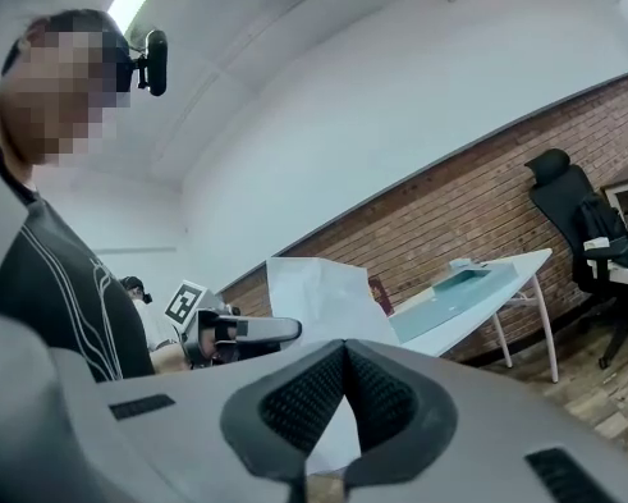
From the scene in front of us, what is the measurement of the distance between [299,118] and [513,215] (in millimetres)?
1744

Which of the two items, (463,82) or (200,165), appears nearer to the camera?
(463,82)

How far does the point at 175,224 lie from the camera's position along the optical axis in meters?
2.245

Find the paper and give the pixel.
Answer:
(317, 292)

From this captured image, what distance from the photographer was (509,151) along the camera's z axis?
0.768 meters

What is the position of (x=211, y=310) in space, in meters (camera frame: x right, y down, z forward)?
(-0.133, 0.076, 0.240)

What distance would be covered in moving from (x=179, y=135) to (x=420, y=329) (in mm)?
2685

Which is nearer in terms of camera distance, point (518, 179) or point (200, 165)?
point (518, 179)

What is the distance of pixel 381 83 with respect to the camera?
3.464ft

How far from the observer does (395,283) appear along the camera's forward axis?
1.243 m

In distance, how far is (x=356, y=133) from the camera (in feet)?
3.888

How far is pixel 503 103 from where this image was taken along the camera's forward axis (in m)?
0.658

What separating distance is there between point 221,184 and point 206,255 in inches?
31.00

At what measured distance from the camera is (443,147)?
35.88 inches

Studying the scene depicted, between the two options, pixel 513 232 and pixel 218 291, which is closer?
pixel 513 232

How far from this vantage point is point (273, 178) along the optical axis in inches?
61.55

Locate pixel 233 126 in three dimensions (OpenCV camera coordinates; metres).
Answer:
(-0.913, -1.320, 1.825)

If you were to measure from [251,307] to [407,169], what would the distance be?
1.891m
